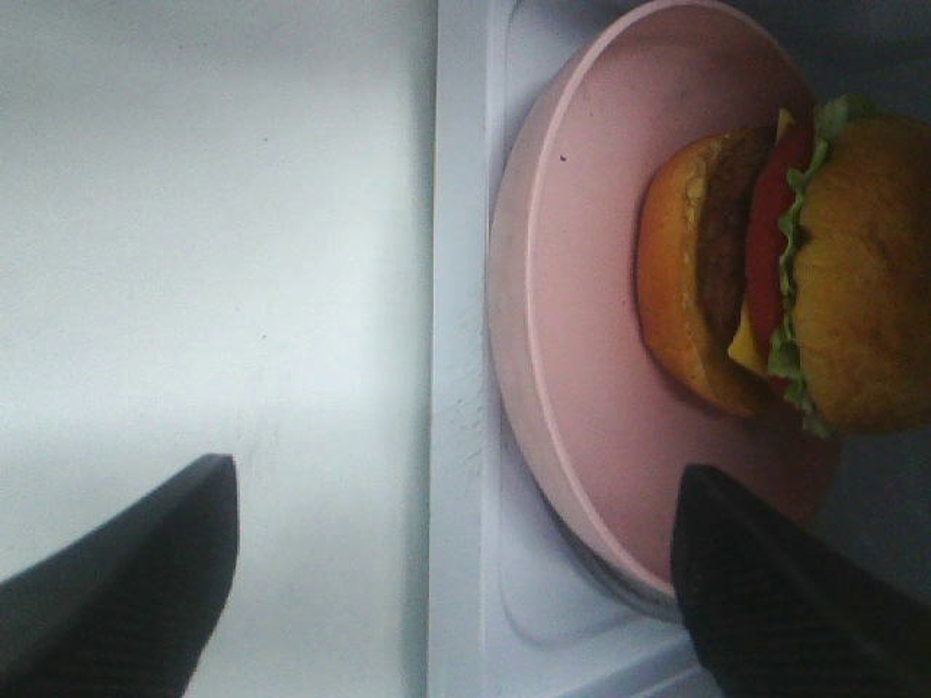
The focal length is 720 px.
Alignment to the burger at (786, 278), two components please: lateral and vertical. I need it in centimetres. 10.1 cm right; 0.4 cm up
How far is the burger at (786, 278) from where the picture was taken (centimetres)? 22.6 cm
